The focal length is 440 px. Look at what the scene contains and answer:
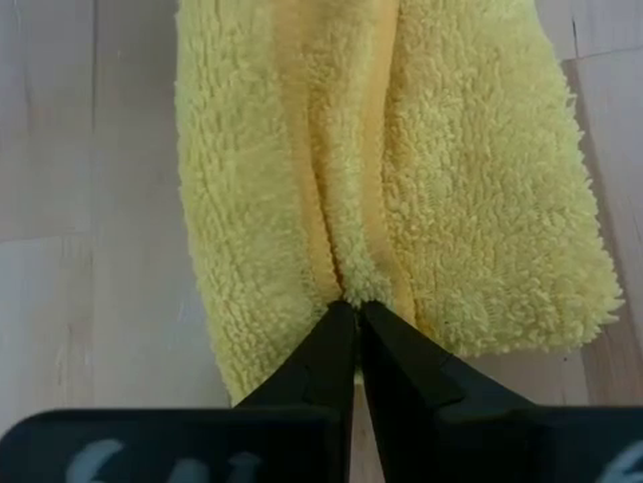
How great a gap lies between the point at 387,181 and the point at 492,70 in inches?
1.41

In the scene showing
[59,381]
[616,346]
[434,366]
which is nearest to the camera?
[434,366]

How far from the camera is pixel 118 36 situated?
0.132 metres

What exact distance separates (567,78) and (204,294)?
0.335 feet

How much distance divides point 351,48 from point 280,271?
0.056m

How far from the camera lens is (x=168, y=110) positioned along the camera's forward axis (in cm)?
12.6

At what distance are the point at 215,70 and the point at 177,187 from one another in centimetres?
3.5

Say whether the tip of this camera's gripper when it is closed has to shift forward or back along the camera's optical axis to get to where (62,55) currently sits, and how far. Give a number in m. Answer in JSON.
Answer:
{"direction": "forward", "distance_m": 0.025}

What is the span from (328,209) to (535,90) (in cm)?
5.5

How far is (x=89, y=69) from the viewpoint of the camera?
133 mm

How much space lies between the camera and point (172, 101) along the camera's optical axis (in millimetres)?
126

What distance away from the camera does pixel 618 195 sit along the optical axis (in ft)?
0.332

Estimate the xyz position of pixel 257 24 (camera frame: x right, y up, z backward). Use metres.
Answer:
(-0.015, 0.052, -0.105)

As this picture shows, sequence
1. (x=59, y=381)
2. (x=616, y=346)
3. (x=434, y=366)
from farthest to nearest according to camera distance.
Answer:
(x=59, y=381)
(x=616, y=346)
(x=434, y=366)

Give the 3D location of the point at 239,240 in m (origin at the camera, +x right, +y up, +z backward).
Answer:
(-0.020, 0.000, -0.103)

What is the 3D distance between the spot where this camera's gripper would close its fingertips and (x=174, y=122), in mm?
76

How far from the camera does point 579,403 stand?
0.098 m

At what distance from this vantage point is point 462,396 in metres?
0.060

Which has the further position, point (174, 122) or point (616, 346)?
point (174, 122)

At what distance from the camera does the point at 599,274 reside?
0.311 feet

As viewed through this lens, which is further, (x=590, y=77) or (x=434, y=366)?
(x=590, y=77)

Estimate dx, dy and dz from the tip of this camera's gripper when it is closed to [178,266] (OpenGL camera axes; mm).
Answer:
(-48, 13, -11)

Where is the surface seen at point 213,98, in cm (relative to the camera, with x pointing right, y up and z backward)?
(-2.6, 3.4, -10.5)

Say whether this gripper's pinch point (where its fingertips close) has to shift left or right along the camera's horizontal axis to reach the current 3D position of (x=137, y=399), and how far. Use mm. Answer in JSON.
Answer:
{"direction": "left", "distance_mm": 60}

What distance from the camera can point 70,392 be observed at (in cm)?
12.4

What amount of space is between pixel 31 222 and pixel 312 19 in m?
0.103
